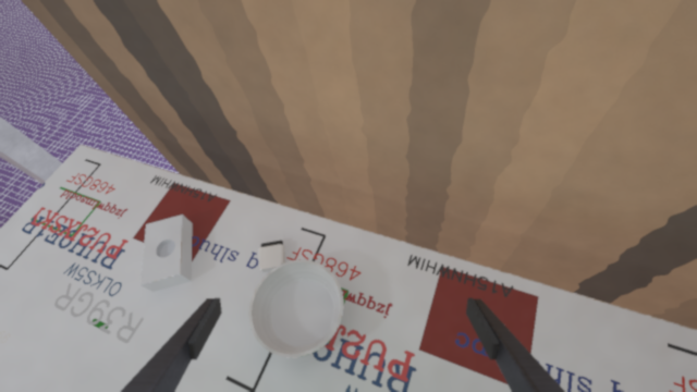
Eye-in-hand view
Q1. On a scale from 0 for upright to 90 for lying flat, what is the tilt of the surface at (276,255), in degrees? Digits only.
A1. 88

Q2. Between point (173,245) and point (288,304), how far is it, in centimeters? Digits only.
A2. 15.2

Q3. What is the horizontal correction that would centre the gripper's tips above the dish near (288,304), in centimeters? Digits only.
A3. 8.5

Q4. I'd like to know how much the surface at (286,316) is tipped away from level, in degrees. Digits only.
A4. 0

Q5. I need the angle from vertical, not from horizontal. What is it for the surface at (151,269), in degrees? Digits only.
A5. 90

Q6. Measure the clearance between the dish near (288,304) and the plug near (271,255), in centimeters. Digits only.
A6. 1.4

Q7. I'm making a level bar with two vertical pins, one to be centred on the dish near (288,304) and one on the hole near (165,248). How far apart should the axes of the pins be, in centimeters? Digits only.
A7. 16.9

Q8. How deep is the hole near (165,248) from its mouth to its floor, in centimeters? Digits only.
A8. 0.7

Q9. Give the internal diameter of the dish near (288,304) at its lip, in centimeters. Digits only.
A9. 8.4

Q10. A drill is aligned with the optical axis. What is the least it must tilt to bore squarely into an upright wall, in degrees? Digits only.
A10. 57

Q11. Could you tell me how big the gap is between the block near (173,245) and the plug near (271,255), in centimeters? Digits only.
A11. 7.9

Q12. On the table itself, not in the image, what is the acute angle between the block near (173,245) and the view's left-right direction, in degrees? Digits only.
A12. 77

